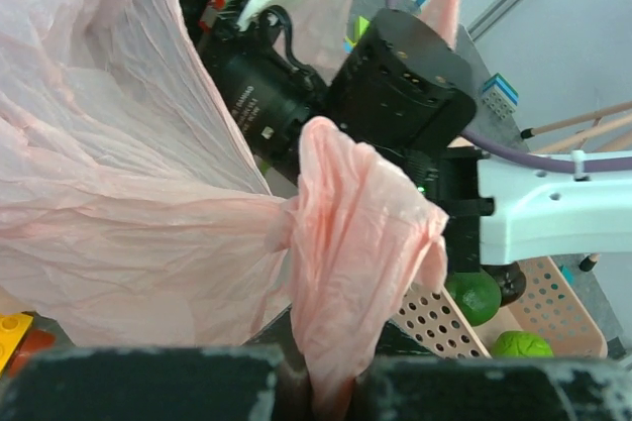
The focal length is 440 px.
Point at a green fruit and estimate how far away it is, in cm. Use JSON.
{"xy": [519, 344], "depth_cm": 45.4}
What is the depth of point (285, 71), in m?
0.239
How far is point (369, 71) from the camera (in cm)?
20.4
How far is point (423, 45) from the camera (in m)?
0.211
